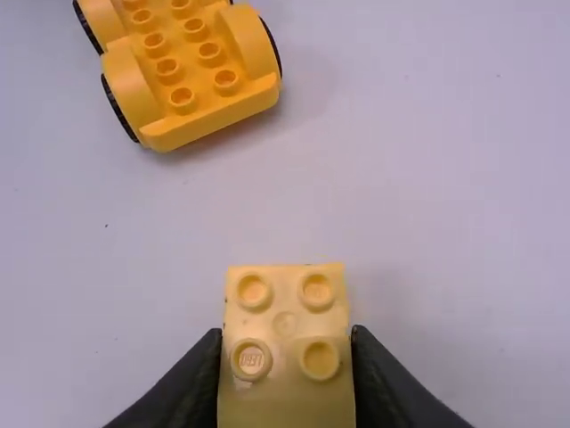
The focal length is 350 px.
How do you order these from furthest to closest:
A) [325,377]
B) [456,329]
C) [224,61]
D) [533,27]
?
1. [533,27]
2. [224,61]
3. [456,329]
4. [325,377]

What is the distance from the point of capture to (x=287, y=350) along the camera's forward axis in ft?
0.273

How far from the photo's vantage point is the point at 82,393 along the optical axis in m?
0.102

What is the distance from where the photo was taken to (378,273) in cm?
11.1

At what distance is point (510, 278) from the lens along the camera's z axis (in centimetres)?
10.7

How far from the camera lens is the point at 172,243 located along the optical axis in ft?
0.395

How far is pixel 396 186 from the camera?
0.406ft

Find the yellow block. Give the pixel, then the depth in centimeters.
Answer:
[285,392], 8.0 centimeters

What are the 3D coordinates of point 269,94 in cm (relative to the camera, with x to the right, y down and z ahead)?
(-0.6, -4.4, 12.5)

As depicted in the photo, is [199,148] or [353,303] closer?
[353,303]

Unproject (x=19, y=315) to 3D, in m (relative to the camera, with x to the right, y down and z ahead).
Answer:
(-0.087, 0.032, 0.113)

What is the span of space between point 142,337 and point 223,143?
75mm

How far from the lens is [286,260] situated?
0.377 feet

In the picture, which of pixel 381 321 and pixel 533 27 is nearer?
pixel 381 321

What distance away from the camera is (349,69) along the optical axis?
15.0 centimetres

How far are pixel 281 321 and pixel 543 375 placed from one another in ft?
0.246

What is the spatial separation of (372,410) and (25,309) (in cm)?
11.2

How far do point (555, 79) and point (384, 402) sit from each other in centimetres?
14.8
